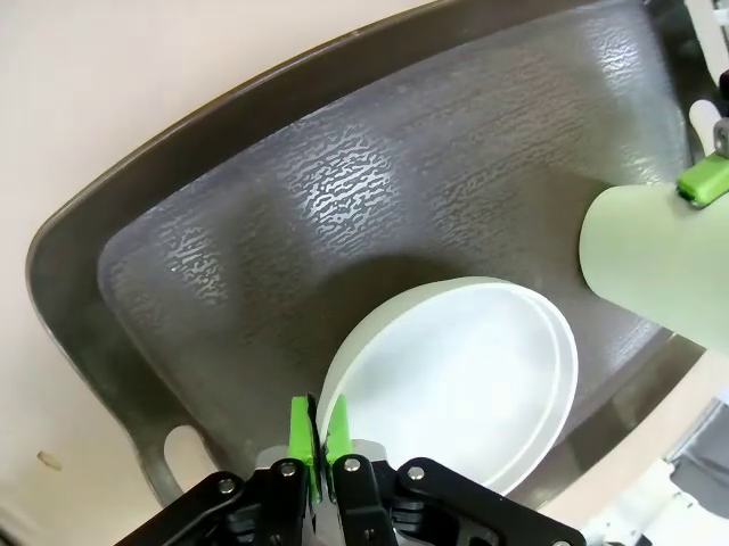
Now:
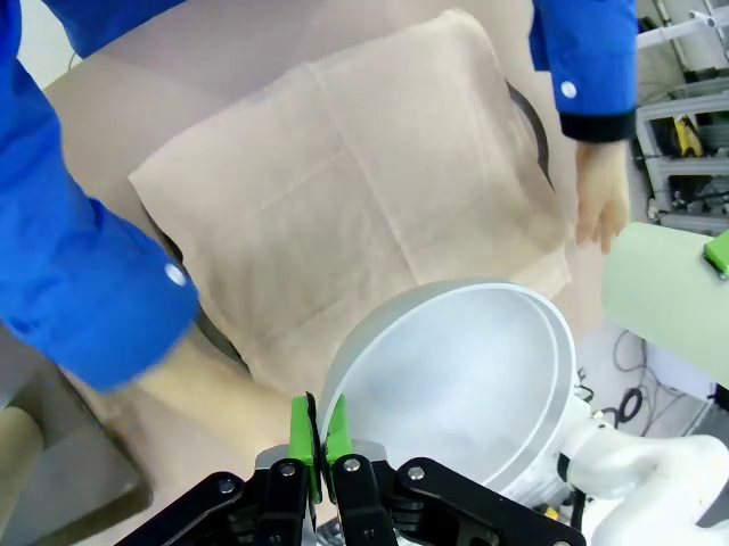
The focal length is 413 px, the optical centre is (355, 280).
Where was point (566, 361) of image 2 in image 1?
moved
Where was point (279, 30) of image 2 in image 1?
out of view
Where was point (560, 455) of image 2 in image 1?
[641, 537]
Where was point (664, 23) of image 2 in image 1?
out of view
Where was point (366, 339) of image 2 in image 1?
moved
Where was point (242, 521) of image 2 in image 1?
on the gripper
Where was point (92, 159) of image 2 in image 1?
out of view
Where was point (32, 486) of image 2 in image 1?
out of view
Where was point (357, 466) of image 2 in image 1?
on the gripper
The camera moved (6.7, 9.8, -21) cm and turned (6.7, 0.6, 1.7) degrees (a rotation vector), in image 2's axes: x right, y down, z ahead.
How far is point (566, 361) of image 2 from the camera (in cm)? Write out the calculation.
In image 1: it moved, so can't triangulate
Estimated depth ≈ 15.6 cm
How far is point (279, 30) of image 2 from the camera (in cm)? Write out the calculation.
In image 1: out of view, so can't triangulate
Estimated depth ≈ 36.0 cm
